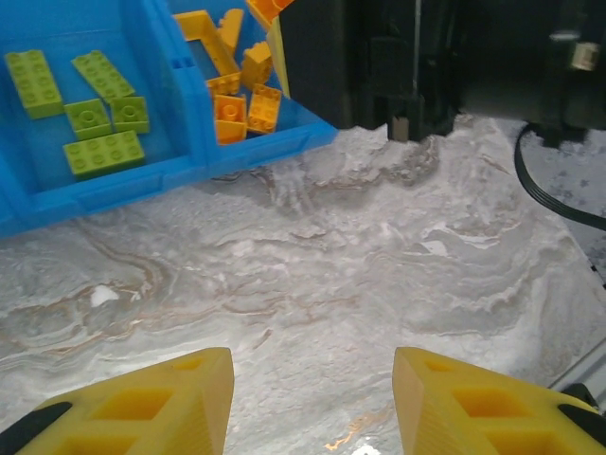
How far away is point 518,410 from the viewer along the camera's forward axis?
64 mm

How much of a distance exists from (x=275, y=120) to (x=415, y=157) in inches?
7.81

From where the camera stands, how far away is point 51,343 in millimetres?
301

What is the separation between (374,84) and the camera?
135mm

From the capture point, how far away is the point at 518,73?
0.121 m

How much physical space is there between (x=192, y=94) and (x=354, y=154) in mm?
228

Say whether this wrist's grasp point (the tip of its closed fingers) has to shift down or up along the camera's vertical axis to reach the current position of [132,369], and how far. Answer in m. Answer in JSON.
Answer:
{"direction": "down", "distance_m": 0.084}

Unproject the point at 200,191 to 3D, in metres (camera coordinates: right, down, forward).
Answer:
(-0.112, -0.039, 0.388)

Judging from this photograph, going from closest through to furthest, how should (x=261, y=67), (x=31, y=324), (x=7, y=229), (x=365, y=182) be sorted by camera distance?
1. (x=7, y=229)
2. (x=31, y=324)
3. (x=261, y=67)
4. (x=365, y=182)

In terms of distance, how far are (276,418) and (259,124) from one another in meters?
0.299

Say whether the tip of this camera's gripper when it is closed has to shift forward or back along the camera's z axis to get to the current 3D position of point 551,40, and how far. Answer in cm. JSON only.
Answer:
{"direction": "forward", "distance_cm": 1.8}

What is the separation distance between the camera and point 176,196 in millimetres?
378

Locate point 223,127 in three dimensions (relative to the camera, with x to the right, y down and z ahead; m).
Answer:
(-0.084, -0.102, 0.375)

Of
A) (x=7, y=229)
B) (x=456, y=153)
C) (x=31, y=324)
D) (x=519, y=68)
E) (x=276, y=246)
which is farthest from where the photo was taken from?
(x=456, y=153)

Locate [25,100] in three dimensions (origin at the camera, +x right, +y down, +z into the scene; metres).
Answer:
(-0.264, -0.119, 0.343)

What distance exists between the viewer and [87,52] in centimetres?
40.2

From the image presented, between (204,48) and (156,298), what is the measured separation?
302 mm

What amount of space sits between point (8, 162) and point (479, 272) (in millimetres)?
480

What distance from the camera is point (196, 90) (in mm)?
297

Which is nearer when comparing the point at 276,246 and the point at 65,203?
the point at 65,203

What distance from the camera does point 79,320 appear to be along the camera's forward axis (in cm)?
31.3

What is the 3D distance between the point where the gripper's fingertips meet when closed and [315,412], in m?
0.286

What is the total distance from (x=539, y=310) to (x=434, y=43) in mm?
454

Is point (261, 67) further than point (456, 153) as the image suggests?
No

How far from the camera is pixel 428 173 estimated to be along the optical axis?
0.493m

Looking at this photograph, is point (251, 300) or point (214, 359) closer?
point (214, 359)

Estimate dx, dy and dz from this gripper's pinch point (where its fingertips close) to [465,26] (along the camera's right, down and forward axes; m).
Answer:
(0.053, -0.104, 0.034)
